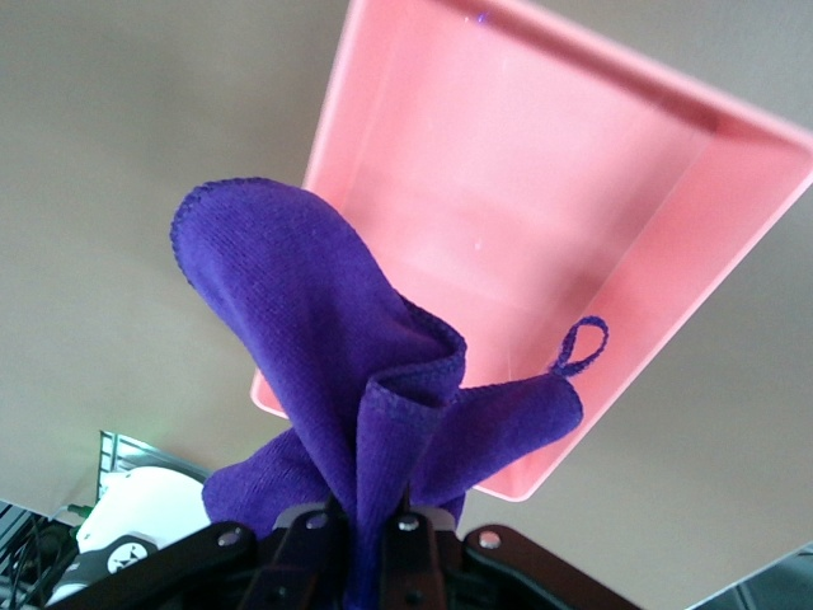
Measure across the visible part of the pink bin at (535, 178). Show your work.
Physical size ≈ 24.6 cm
Edge pixels: (342, 39), (671, 335)
Size in the image = √((671 - 342)² + (335 - 39)²) = 443 px
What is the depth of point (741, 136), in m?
0.29
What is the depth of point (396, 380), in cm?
12.8
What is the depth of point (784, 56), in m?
0.30
